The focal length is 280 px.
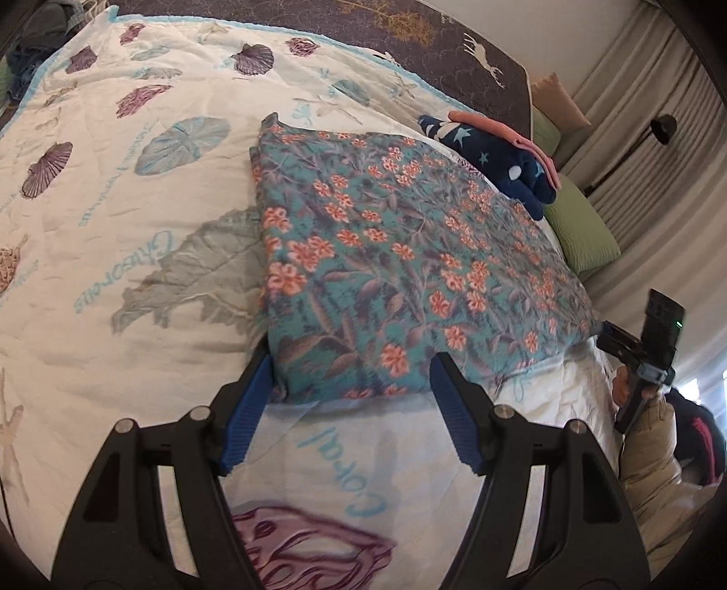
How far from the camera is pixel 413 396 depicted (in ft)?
0.490

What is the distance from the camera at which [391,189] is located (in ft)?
0.841

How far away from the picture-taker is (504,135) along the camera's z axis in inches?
15.84

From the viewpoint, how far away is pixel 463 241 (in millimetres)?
251

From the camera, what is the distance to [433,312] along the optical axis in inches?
6.70

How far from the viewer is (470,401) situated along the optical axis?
0.080 m

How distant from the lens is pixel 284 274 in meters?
0.136

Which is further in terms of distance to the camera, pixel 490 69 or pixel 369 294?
pixel 490 69

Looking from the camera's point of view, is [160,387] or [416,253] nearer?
[160,387]

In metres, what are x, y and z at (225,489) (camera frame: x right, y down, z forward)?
(-0.057, 0.091, 0.091)

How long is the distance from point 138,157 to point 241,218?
7.42 inches

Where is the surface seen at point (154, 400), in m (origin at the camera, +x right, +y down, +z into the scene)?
(-0.097, 0.055, 0.103)

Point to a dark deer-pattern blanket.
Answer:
[408,27]

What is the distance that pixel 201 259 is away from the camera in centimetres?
15.4

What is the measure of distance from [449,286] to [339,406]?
4.50 inches

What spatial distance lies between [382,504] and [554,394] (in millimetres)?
208

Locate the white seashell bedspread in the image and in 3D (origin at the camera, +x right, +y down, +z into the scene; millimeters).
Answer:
(113, 272), at (-158, -10, 135)

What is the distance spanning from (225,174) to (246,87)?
250 mm

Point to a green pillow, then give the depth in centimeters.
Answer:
(577, 227), 88.9 centimeters

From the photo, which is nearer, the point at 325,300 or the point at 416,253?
the point at 325,300
